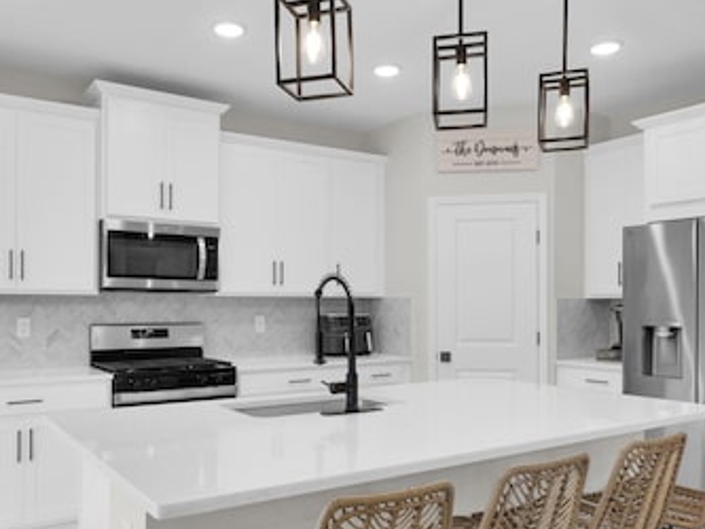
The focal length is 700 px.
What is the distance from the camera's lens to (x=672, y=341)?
389cm

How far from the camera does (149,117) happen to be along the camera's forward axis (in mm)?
4261

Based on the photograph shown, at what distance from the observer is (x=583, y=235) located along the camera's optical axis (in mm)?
4991

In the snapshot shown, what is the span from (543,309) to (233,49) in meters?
2.60

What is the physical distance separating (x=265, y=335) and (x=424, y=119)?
1942 mm

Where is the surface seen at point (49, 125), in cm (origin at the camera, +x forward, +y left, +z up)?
(399, 171, 78)

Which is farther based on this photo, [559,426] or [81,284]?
[81,284]

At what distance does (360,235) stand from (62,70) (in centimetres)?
230

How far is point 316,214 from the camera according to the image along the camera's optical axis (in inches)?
201

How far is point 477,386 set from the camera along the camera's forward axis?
10.1ft

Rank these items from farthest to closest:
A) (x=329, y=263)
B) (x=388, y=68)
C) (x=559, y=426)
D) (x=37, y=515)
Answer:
(x=329, y=263), (x=388, y=68), (x=37, y=515), (x=559, y=426)

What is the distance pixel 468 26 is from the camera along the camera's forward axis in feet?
11.9

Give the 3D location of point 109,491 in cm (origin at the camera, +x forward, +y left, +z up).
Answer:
(191, 68, -64)

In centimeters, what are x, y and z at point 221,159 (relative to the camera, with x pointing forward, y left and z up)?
(466, 86, 68)

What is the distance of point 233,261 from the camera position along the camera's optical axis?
4.70m

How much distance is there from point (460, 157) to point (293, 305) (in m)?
1.63

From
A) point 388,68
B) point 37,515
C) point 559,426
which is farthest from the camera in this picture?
point 388,68

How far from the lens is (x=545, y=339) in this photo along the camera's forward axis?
4.79m

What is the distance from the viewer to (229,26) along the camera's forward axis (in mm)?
3580

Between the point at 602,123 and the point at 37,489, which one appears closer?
the point at 37,489

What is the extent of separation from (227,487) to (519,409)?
1.34m

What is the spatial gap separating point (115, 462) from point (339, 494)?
0.68 m
